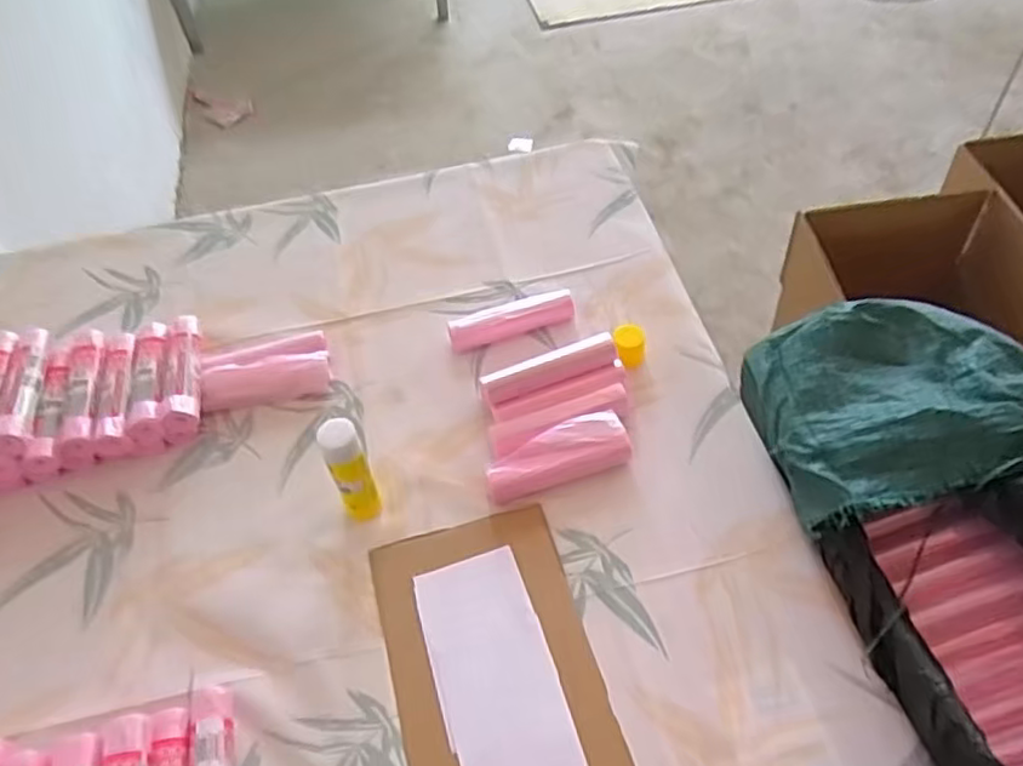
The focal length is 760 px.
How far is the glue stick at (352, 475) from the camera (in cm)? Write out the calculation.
Endpoints: (330, 418), (370, 520)
True span ≈ 8.3 cm
Span in the image = √((370 − 330)² + (520 − 418)²) = 110 px
Depth = focal length × true span ÷ span in the image = 760 × 8.3 ÷ 110 = 57.3 cm
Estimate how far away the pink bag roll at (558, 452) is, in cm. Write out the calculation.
Endpoints: (486, 478), (627, 432)
True span ≈ 12.0 cm
Span in the image = √((627 − 486)² + (478 − 432)²) = 148 px
Depth = focal length × true span ÷ span in the image = 760 × 12.0 ÷ 148 = 61.6 cm
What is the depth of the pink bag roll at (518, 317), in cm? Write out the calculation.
Endpoints: (449, 339), (573, 301)
True span ≈ 12.2 cm
Span in the image = √((573 − 449)² + (339 − 301)²) = 130 px
Depth = focal length × true span ÷ span in the image = 760 × 12.2 ÷ 130 = 71.3 cm
